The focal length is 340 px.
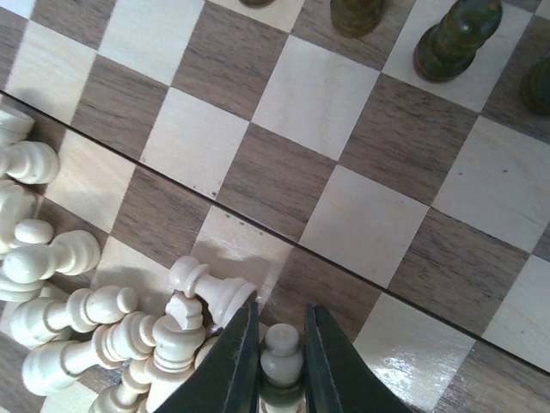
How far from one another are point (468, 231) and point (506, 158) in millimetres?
23

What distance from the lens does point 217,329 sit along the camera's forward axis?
114 millimetres

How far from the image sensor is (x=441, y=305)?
100 mm

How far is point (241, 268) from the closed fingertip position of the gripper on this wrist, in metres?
0.024

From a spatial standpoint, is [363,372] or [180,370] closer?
[363,372]

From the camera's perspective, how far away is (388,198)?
101mm

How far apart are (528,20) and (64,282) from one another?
0.173 m

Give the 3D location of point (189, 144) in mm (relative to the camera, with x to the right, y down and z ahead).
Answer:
(-27, -21, 112)

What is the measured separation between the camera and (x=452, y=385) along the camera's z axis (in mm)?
101

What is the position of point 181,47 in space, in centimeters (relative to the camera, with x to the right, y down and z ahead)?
(-3.0, -5.3, 11.1)

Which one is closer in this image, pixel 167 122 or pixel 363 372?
pixel 363 372

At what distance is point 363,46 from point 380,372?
0.330 ft

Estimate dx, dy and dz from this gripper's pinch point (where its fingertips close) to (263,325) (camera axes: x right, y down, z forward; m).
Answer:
(-0.005, 0.006, 0.016)

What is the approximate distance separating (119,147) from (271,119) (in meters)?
0.054

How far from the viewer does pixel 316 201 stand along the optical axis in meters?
0.105

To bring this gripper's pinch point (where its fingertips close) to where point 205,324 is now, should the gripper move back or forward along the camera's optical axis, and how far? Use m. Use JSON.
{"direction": "forward", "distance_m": 0.019}

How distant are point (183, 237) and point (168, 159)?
0.027 meters

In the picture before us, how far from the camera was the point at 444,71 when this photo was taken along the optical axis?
0.301 feet

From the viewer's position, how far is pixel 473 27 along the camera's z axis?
0.237 feet

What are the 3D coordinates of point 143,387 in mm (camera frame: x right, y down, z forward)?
(-43, 60, 112)

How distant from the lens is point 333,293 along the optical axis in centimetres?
10.6

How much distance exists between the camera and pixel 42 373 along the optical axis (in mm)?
111

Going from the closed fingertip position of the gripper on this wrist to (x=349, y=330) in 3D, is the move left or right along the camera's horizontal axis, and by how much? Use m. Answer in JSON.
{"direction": "right", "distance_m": 0.022}

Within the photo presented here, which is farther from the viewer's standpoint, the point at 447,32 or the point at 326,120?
the point at 326,120

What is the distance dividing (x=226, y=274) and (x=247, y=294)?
1.4 centimetres
